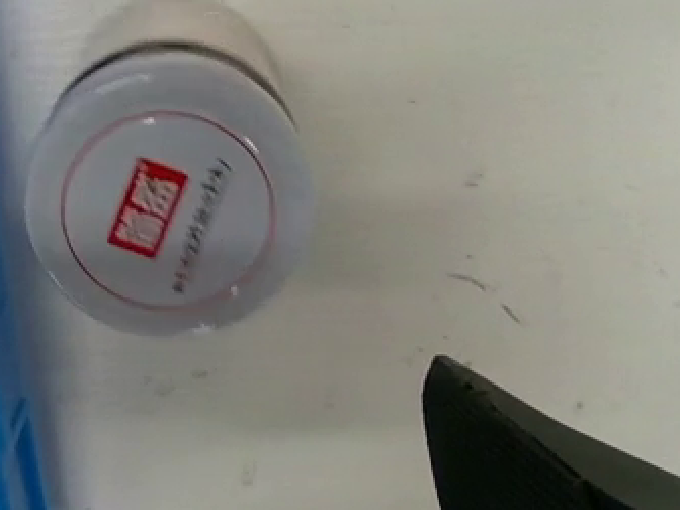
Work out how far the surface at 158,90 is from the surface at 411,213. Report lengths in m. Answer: ~0.140 m.
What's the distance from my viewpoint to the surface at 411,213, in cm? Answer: ~27.7 cm.
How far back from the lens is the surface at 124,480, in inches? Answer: ~12.1 in.
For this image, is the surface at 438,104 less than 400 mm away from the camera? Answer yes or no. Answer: Yes.
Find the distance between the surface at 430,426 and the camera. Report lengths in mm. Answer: ~145 mm.
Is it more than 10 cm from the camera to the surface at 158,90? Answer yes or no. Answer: Yes.
